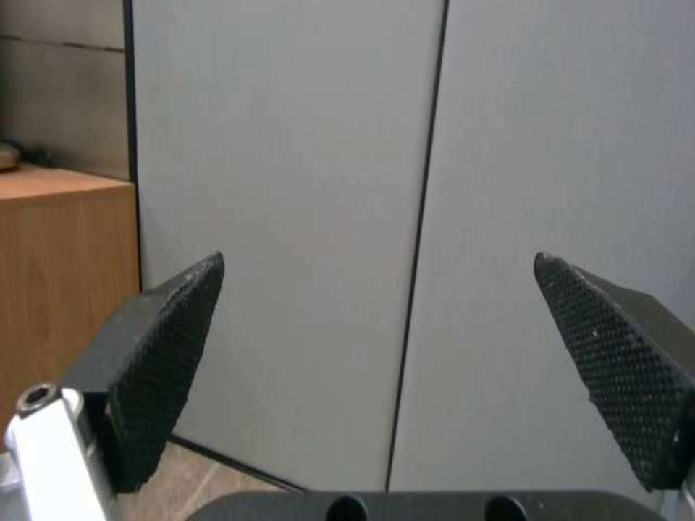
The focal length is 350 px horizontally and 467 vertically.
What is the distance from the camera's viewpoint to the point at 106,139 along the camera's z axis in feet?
2.323

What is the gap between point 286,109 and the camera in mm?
588

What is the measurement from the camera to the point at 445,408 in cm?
60.5

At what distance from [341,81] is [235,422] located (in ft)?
1.834

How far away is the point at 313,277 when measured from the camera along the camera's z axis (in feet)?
2.073

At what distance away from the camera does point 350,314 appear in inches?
24.58

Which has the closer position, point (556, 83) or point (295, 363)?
point (556, 83)

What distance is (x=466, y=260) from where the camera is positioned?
0.548 meters

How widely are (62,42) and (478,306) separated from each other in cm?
87.0

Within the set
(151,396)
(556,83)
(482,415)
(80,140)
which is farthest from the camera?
(80,140)

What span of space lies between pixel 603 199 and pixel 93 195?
0.818 meters

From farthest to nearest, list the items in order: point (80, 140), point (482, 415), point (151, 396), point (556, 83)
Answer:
1. point (80, 140)
2. point (482, 415)
3. point (556, 83)
4. point (151, 396)

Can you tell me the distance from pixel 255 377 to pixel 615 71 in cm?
69.1

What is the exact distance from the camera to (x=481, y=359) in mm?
571

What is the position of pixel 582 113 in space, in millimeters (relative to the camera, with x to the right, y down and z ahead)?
(316, -146, 467)

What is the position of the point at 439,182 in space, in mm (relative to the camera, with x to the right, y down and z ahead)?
(141, -88, 539)

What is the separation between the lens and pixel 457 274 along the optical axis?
557 millimetres

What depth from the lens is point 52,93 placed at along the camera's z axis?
0.724m

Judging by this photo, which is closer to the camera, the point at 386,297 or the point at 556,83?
the point at 556,83

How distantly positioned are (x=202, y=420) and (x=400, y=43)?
27.22 inches

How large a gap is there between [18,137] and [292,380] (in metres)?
0.724

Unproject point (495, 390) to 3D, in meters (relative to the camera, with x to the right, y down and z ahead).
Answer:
(0.244, 0.162, 0.573)
